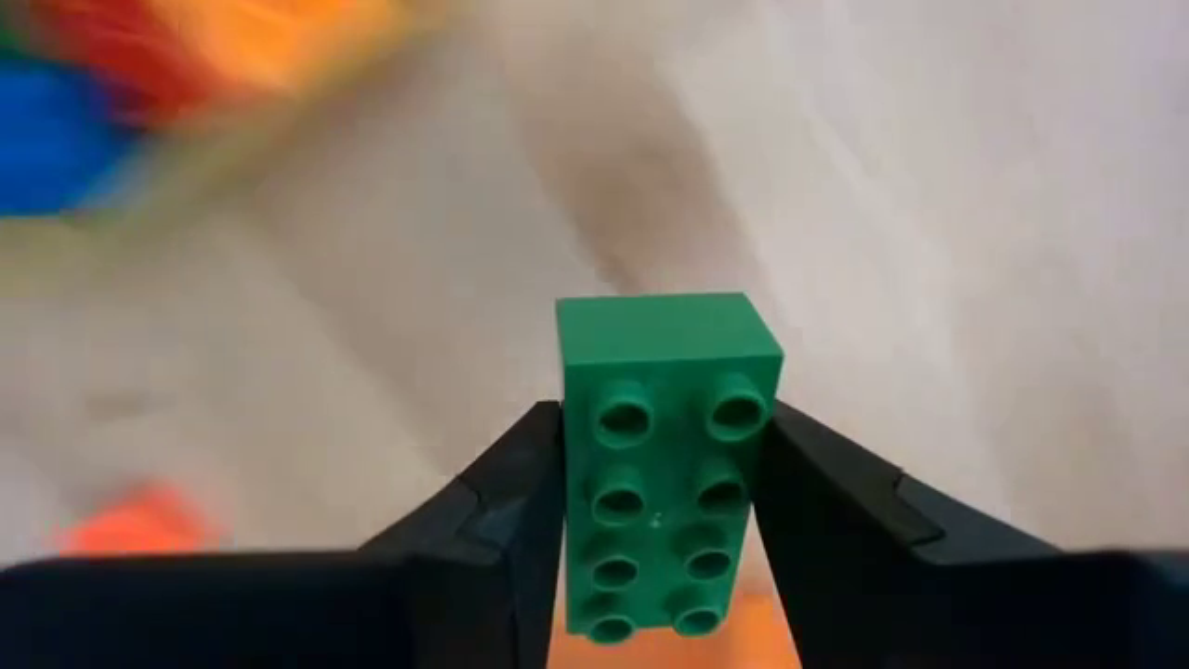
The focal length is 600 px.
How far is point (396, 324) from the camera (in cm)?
20.8
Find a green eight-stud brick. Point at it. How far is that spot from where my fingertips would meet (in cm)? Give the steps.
Where the fingertips would meet: at (651, 438), depth ≈ 10.9 cm
Green eight-stud brick: at (666, 465), depth ≈ 9.7 cm
Ahead = object depth - fingertip depth = 9.7 - 10.9 = -1.2 cm
Right of the fingertips ≈ 0.1 cm
Down from the fingertips ≈ 0.2 cm
Straight-line distance = √(ahead² + right² + down²) = √((-1.2)² + 0.1² + 0.2²) = 1.2 cm
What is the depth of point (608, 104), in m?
0.18
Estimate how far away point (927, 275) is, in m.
0.20
